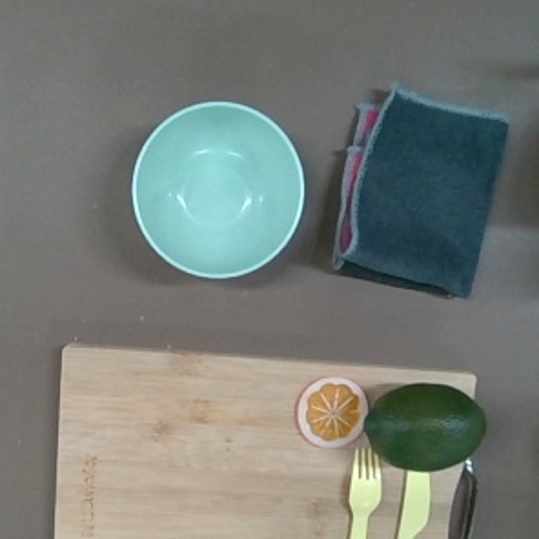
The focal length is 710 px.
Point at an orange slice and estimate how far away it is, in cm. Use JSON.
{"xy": [332, 405], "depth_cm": 55.9}
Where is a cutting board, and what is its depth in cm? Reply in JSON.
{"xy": [203, 518], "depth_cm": 57.5}
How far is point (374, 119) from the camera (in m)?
0.530
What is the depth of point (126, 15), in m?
0.520
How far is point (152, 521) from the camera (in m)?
0.574
